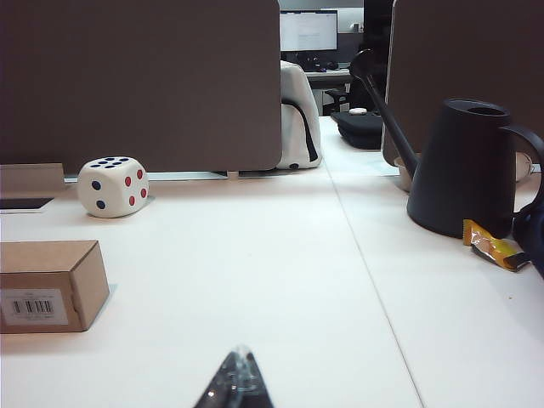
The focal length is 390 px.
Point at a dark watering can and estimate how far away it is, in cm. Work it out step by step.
Pixel: (463, 174)
Opposite edges: (411, 217), (461, 100)
Size in the image = sqrt((461 - 411)^2 + (217 - 100)^2) = 127 px
Actual size: about 17.9 cm
Depth = focal length * actual size / size in the image = 390 * 17.9 / 127 = 55.0 cm
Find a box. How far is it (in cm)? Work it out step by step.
Pixel: (53, 282)
Opposite edges: (52, 242), (54, 332)
Size in the image = sqrt((54 - 52)^2 + (332 - 242)^2) = 90 px
Actual size: about 8.9 cm
Depth = focal length * actual size / size in the image = 390 * 8.9 / 90 = 38.6 cm
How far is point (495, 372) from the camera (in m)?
0.31
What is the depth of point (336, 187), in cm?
72.8
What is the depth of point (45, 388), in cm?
30.9
